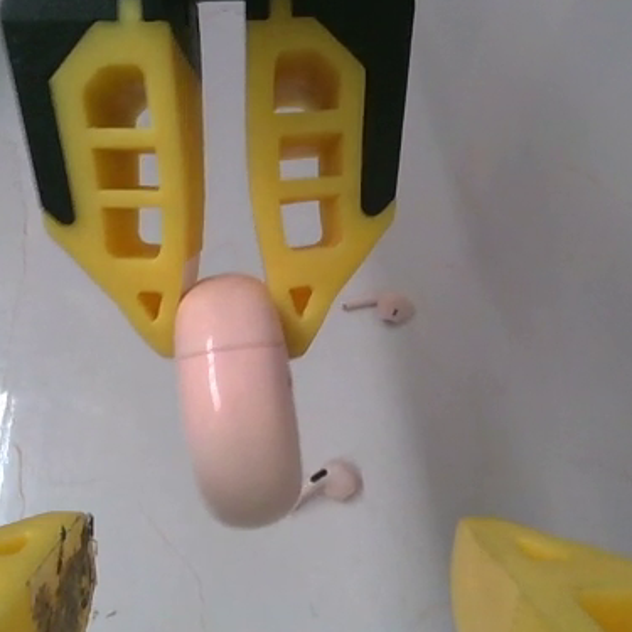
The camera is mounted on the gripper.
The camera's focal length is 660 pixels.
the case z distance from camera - 0.108 metres
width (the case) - 0.019 metres
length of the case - 0.044 metres
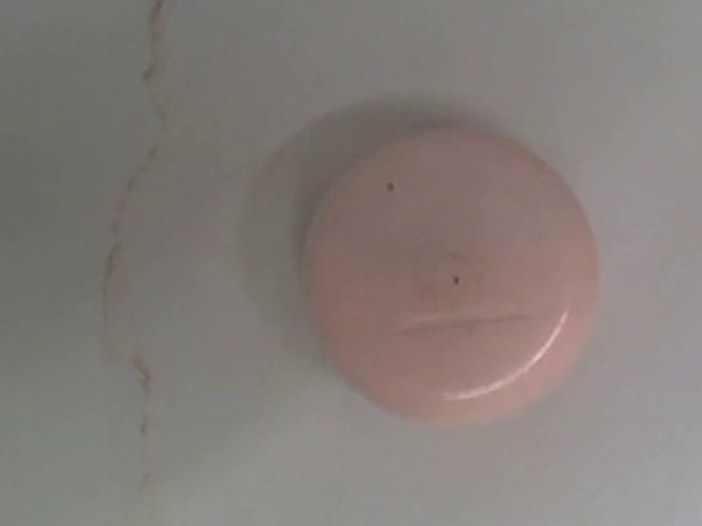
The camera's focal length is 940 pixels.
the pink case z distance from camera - 0.148 metres
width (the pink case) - 0.048 metres
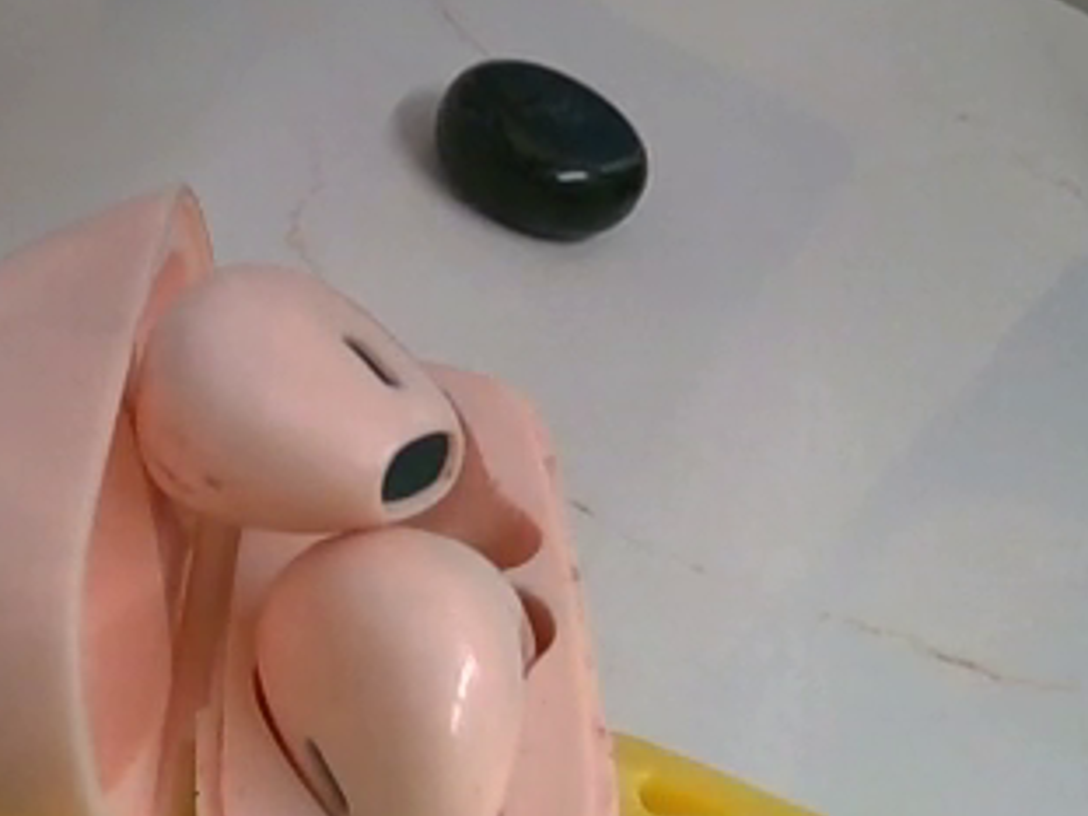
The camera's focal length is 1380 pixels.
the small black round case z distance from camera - 0.292 metres
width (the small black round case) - 0.049 metres
